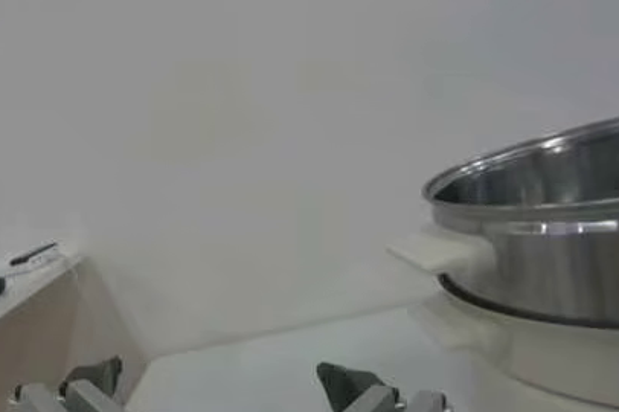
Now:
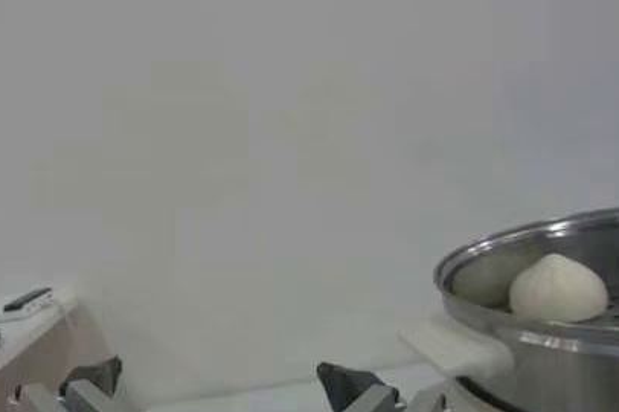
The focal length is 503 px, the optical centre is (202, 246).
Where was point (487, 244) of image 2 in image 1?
[480, 164]
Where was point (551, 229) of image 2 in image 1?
[546, 146]
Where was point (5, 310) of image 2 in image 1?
[11, 264]
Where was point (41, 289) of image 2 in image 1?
[47, 244]
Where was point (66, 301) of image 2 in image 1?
[71, 255]
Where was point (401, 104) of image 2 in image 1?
[397, 37]
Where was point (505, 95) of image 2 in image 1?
[504, 20]
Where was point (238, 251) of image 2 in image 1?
[238, 197]
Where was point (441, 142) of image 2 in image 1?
[439, 74]
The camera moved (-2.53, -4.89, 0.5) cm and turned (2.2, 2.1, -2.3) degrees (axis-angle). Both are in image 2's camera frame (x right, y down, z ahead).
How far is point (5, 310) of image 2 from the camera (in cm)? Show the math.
Same point in image 1: (11, 264)
Lens distortion: small
With the camera's turn undone = (11, 264) rotated by (-2.2, -2.1, 2.3) degrees = (-12, 276)
Disparity in y = 276 - 310 = -34 px
Pixels from centre = 276 - 246 = 30 px
Depth = (focal length * move down - pixels from centre * move ahead) / disparity = (503 * (-4.89) - 30 * 0.5) / (-34) = (-2459.67 - 15) / (-34) = -2474.67 / (-34) = 72.8 cm
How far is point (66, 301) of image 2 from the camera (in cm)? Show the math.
Same point in image 1: (71, 255)
Lens distortion: small
With the camera's turn undone = (71, 255) rotated by (-2.2, -2.1, 2.3) degrees = (50, 269)
Disparity in y = 269 - 301 = -32 px
Pixels from centre = 269 - 246 = 23 px
Depth = (focal length * move down - pixels from centre * move ahead) / disparity = (503 * (-4.89) - 23 * 0.5) / (-32) = (-2459.67 - 11.5) / (-32) = -2471.17 / (-32) = 77.2 cm
